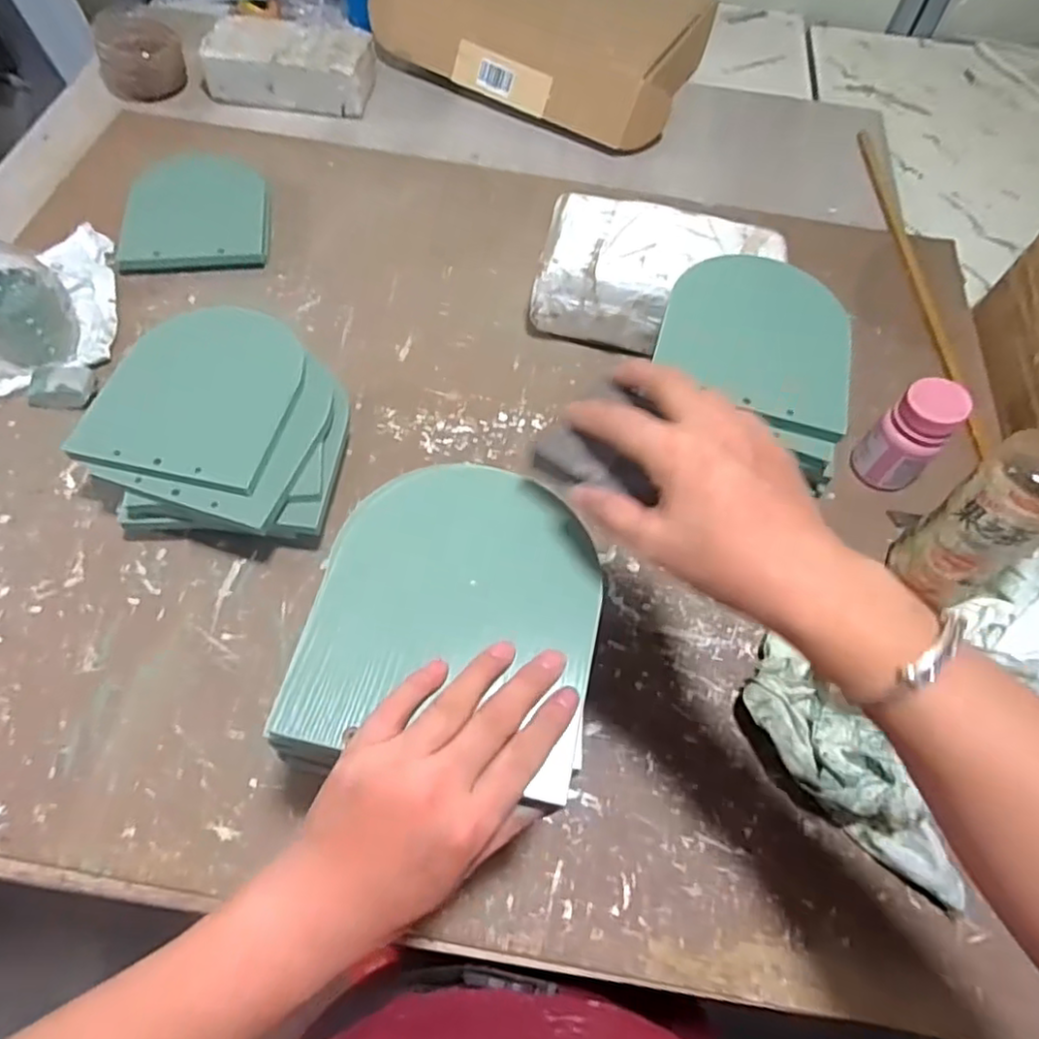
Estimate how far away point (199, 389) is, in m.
0.527
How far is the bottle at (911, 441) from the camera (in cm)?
59.9
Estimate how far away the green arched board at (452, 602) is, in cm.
35.5
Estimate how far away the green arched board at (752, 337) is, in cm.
52.5
